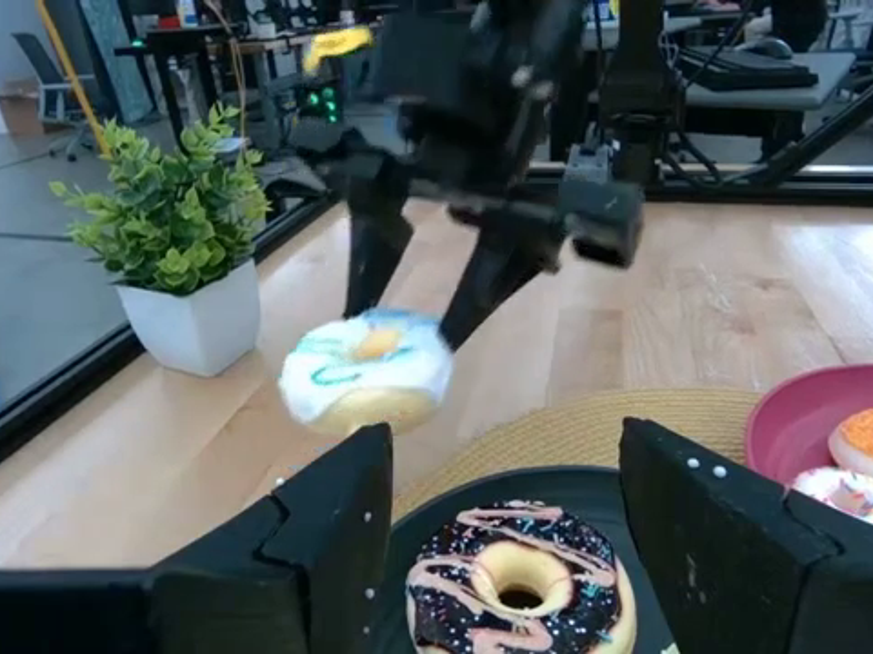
- Should the end effector go left or right so it's aligned with the pink-white donut at (844, 489)?
= right
- What left-right and up-down translation of the end effector aligns it with the chocolate-iced donut at (517, 553), leaving depth alone? Report lengths in cm. Count right and up as positive.
= (+1.7, -10.3)
- Given the gripper's current pointing direction, how far ahead of the fingertips is the chocolate-iced donut at (517, 553)? Report lengths in cm.
= 8.9
